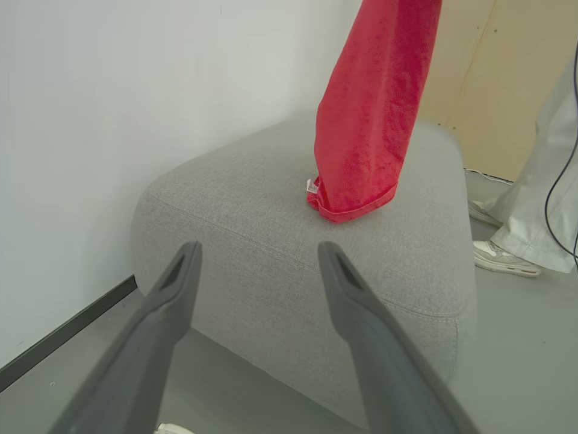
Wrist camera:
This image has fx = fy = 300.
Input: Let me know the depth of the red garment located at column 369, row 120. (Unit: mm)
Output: 342 mm or so.
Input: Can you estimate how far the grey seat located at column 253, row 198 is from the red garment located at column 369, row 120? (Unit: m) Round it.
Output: Roughly 0.19 m in a straight line.
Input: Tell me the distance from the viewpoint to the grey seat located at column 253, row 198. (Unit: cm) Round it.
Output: Roughly 44 cm.
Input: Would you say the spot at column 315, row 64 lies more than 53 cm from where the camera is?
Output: Yes.
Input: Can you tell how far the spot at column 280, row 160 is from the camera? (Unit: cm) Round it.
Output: That's 55 cm.
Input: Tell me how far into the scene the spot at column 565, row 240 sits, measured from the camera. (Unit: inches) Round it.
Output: Roughly 35 in.
